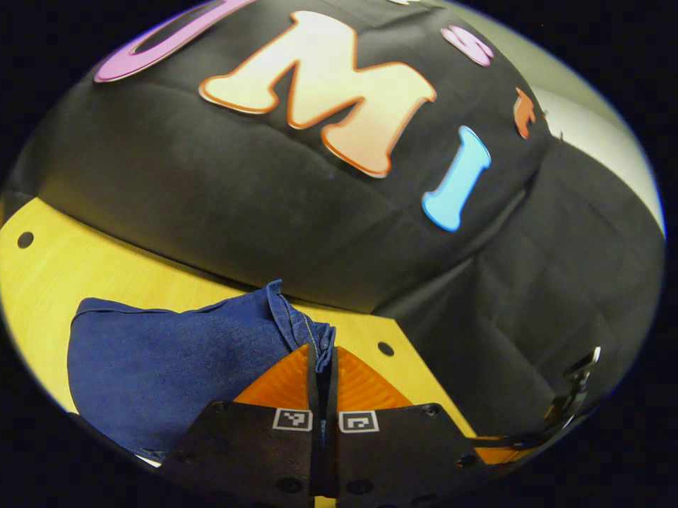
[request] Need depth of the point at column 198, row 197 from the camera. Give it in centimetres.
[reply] 28.4cm
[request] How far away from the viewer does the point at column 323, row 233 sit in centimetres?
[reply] 39.5cm
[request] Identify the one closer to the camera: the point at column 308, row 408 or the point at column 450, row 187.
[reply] The point at column 308, row 408
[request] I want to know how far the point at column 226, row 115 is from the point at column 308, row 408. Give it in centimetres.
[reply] 35.5cm
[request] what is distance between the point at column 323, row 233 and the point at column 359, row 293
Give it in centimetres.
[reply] 21.4cm
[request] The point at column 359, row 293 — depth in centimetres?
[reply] 53.0cm
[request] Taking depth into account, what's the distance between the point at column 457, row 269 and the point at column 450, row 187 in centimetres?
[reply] 33.1cm
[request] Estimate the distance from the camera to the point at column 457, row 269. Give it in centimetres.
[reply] 64.2cm
